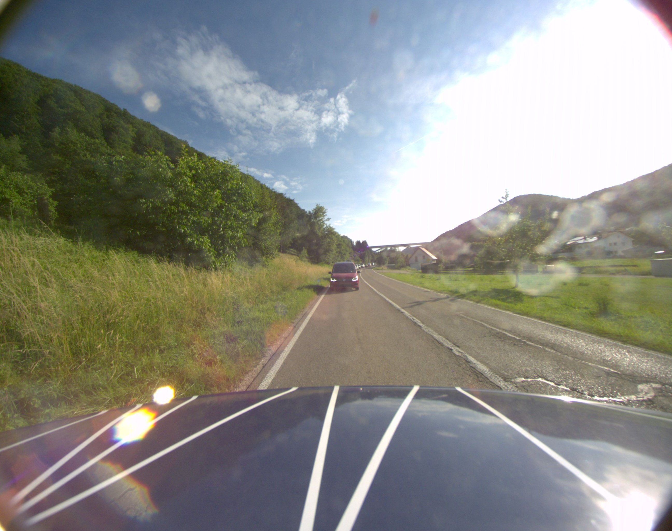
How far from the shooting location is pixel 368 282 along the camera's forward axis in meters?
21.6

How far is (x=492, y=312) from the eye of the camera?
777 centimetres

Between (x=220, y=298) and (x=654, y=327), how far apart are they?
1202cm

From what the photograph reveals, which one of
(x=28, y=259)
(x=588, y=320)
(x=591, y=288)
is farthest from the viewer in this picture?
(x=591, y=288)

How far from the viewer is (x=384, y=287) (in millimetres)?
16147

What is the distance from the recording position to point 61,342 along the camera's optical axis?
11.5ft

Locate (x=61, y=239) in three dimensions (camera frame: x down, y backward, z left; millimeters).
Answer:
(-893, -7427, 8681)

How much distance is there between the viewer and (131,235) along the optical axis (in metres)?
9.33

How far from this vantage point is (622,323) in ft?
22.8

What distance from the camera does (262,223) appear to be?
19302 millimetres

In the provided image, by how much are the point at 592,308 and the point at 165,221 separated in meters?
16.6

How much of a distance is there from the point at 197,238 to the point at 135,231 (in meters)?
2.14

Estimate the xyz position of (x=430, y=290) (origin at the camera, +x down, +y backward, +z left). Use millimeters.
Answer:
(1314, -14124, -5561)

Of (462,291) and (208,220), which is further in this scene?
(462,291)

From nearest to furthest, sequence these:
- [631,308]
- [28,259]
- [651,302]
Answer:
1. [28,259]
2. [631,308]
3. [651,302]

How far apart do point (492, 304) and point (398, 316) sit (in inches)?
173

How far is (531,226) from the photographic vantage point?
52.0 feet

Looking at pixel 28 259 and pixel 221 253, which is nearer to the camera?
pixel 28 259

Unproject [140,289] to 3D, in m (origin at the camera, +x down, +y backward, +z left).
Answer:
(0.58, -6.47, 5.41)

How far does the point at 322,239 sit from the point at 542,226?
40419 millimetres

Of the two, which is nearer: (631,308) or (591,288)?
(631,308)

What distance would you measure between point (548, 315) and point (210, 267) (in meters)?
13.3

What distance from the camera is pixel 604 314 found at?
7714mm
